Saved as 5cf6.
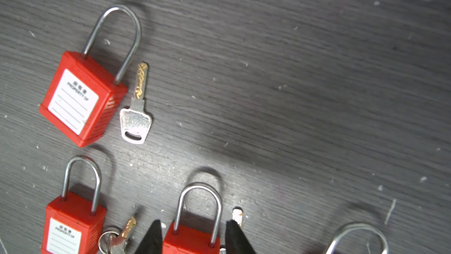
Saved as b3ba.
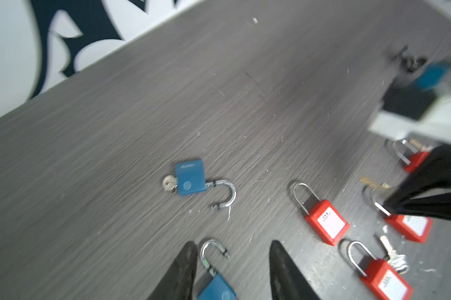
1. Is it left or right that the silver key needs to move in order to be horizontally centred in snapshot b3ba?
left
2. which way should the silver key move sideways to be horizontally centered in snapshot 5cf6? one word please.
right
